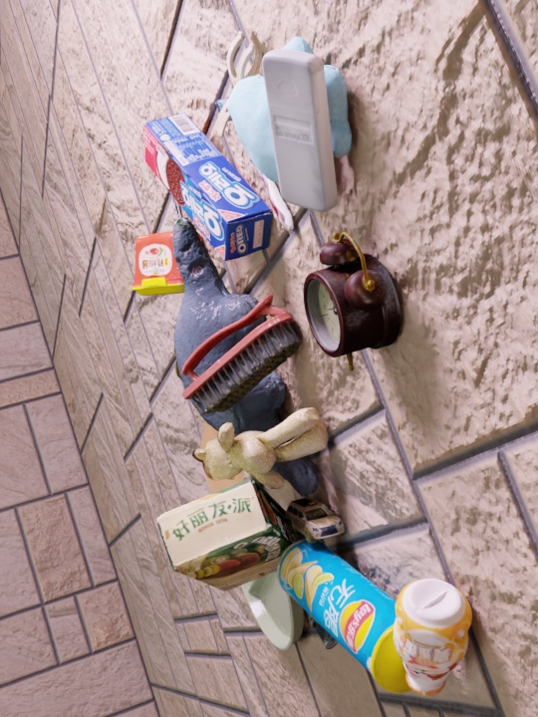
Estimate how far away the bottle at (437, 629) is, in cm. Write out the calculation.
Opposite edges: (437, 578), (424, 695)
Actual span ≈ 10.1 cm
Span in pixels = √((437 − 424)² + (695 − 578)²) = 118 px
Focal length ≈ 910 px
Depth = focal length × actual span ÷ span in pixels = 910 × 10.1 ÷ 118 = 77.9 cm
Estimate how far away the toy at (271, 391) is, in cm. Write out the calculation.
Opposite edges: (188, 220), (275, 469)
Actual span ≈ 31.1 cm
Span in pixels = √((275 − 188)² + (469 − 220)²) = 264 px
Depth = focal length × actual span ÷ span in pixels = 910 × 31.1 ÷ 264 = 107.2 cm
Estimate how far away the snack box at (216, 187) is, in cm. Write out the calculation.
Opposite edges: (149, 121), (262, 250)
Actual span ≈ 19.1 cm
Span in pixels = √((262 − 149)² + (250 − 121)²) = 171 px
Depth = focal length × actual span ÷ span in pixels = 910 × 19.1 ÷ 171 = 101.6 cm
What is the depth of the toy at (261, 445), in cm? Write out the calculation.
Opposite edges: (194, 456), (327, 430)
Actual span ≈ 14.6 cm
Span in pixels = √((327 − 194)² + (456 − 430)²) = 136 px
Depth = focal length × actual span ÷ span in pixels = 910 × 14.6 ÷ 136 = 97.7 cm
